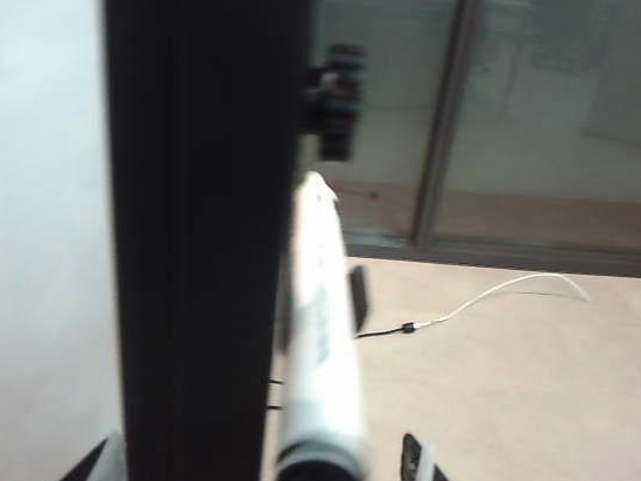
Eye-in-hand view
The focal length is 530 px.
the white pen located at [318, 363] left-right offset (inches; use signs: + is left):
-0.4
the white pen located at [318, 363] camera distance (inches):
4.0
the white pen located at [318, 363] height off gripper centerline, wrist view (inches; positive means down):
-0.3
